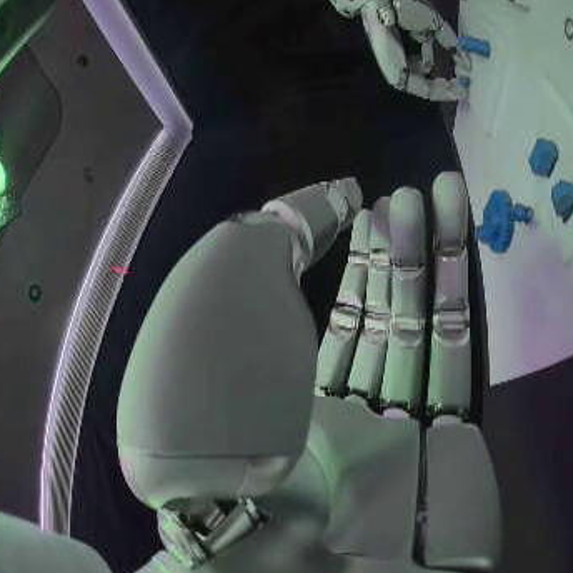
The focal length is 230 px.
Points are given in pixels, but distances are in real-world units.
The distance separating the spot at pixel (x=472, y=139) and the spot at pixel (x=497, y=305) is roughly 0.204 meters.
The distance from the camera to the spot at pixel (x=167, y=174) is 1.384 meters.
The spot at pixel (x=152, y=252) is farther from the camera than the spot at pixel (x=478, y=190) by 0.948 meters.
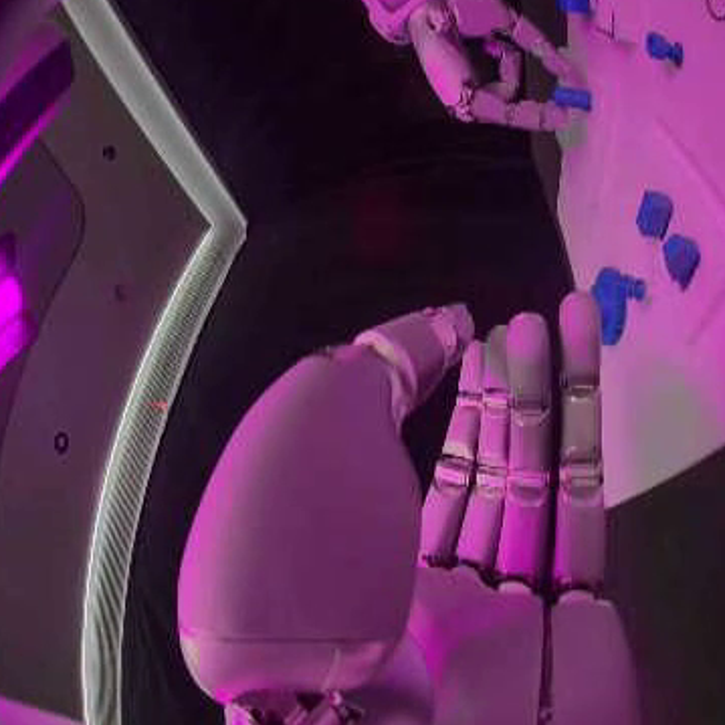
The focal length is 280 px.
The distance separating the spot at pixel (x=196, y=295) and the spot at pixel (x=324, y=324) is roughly 0.997 meters.
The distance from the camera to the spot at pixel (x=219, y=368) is 1.153 meters.
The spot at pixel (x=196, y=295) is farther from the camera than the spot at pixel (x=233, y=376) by 0.341 meters.
